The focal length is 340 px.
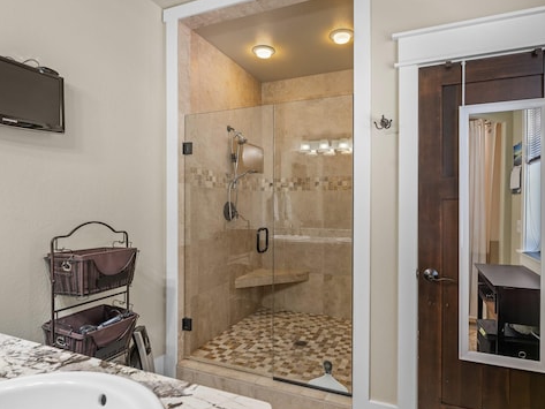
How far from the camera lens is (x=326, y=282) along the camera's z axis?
2.75m

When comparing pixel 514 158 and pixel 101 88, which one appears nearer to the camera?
pixel 514 158

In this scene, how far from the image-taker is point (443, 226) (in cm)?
167

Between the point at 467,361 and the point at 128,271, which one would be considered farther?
the point at 128,271

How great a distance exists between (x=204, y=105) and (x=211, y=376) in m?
2.06

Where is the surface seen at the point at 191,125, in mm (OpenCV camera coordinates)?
(-597, -595, 2579)

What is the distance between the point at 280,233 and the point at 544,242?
5.72 ft

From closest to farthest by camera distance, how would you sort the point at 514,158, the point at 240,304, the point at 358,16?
the point at 514,158 → the point at 358,16 → the point at 240,304

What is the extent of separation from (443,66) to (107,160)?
1.96m

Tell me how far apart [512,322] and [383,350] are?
2.11ft

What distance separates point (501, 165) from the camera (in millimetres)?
1576

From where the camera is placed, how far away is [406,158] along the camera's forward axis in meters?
1.74

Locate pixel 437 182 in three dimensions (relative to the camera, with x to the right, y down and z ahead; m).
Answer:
(0.84, -0.11, 1.68)

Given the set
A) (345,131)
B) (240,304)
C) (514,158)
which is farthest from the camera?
(240,304)

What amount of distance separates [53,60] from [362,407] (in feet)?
8.10

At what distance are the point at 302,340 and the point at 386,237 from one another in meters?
1.29

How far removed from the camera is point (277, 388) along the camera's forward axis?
2086mm

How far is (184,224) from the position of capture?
8.44 feet

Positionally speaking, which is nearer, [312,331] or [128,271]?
[128,271]

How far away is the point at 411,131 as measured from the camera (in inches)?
67.9

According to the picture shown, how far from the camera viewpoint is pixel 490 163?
1589 millimetres

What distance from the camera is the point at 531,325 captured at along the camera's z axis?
59.7 inches

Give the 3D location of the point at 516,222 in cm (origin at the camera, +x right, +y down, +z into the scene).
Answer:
(117, 9, 156)
